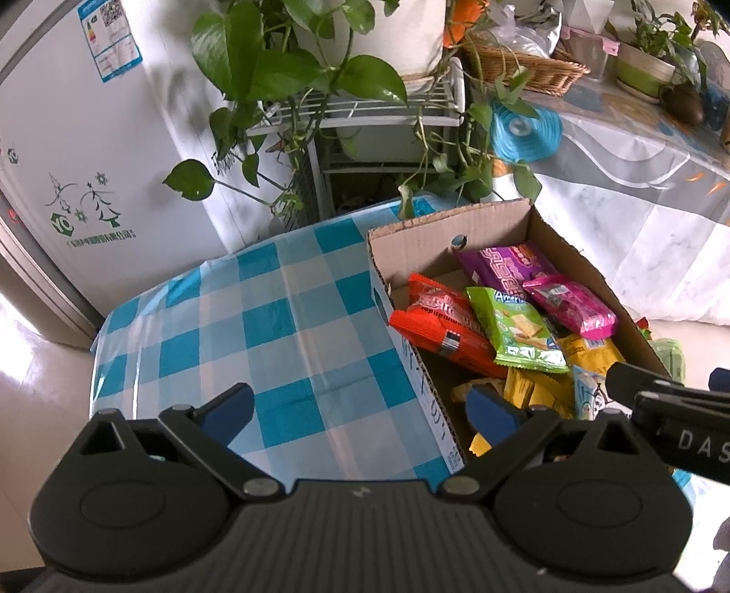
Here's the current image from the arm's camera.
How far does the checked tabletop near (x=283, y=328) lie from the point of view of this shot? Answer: About 13.8 in.
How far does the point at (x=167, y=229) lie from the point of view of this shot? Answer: About 16.0 in.
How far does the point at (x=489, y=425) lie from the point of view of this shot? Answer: About 4.3 in.
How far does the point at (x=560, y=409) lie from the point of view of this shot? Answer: About 7.5 in.
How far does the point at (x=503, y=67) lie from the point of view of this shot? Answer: About 13.5 in.
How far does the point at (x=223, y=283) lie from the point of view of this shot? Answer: About 16.1 in.
